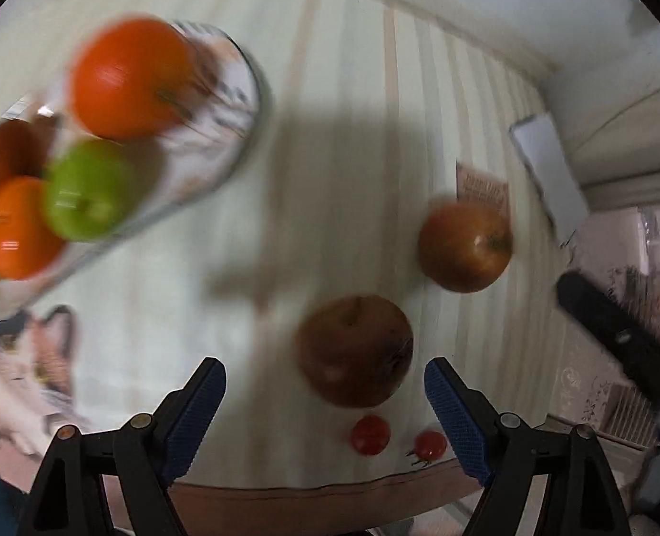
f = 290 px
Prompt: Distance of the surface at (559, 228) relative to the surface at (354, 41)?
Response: roughly 29.0 cm

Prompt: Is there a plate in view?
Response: yes

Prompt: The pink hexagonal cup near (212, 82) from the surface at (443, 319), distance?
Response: I can't spot any pink hexagonal cup.

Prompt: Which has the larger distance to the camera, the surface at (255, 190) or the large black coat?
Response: The camera can't see the large black coat from here.

